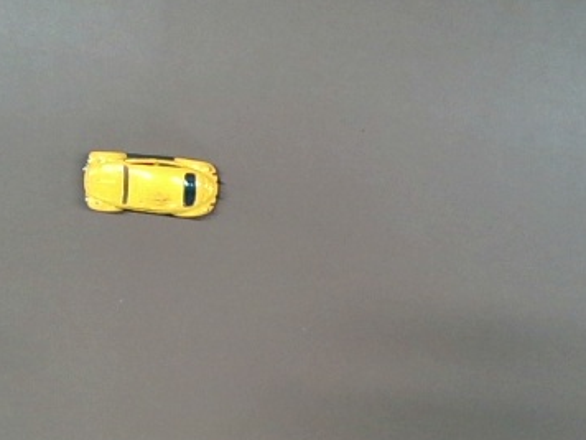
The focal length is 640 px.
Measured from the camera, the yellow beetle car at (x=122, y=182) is 49.4 cm away.
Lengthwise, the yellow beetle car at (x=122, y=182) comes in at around 10.4 cm.
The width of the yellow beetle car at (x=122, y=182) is 4.2 cm.
